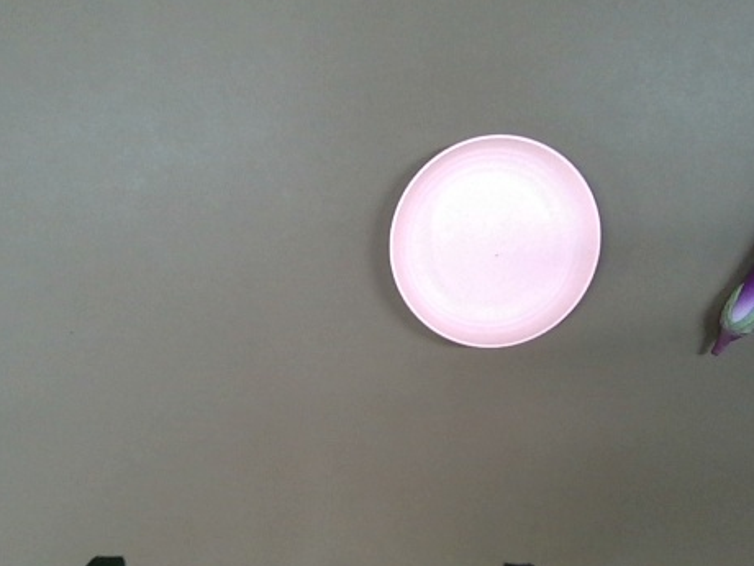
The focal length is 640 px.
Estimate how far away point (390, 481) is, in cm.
69.4
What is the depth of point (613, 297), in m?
0.64
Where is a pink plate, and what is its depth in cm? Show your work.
Pixel: (494, 230)
Edges: (495, 135), (495, 346)
Size in pixels = 346 - 135 = 211 px
Physical size ≈ 19.9 cm
Distance from the camera = focal length · physical size / size in pixels = 640 · 19.9 / 211 = 60.4 cm
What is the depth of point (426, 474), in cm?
69.1
